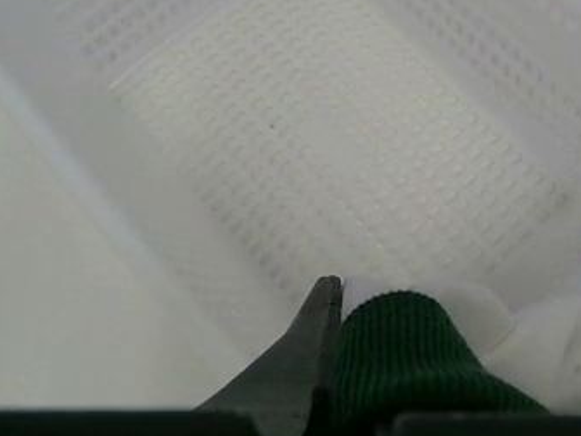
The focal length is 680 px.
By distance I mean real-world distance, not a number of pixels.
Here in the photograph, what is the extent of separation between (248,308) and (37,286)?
0.147 meters

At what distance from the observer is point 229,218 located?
1.391ft

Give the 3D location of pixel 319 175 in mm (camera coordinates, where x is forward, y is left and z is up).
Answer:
(426, -19, 27)

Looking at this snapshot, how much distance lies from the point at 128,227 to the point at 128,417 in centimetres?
29.7

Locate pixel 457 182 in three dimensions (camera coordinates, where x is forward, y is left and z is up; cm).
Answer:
(41.4, -10.5, 2.2)

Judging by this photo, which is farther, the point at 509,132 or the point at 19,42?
the point at 509,132

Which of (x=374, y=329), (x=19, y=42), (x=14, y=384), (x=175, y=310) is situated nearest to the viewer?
(x=374, y=329)

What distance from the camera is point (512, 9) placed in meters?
0.371

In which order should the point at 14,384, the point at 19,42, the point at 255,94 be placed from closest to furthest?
the point at 19,42
the point at 14,384
the point at 255,94

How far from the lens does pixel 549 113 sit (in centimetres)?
39.2

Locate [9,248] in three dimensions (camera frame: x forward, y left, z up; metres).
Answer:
(0.443, 0.176, -0.019)

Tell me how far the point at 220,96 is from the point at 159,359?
173 mm

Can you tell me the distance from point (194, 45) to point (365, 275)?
200mm

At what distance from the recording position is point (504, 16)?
1.243ft

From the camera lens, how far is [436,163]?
16.50 inches

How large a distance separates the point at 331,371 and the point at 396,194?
33.0 cm

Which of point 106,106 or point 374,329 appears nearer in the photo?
point 374,329

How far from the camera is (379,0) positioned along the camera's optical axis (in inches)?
17.94

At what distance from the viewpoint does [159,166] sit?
44.0cm

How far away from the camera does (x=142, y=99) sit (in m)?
0.460

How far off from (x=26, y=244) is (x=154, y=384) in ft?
0.410

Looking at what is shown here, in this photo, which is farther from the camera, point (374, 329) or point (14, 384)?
point (14, 384)

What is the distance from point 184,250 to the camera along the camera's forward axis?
0.367m
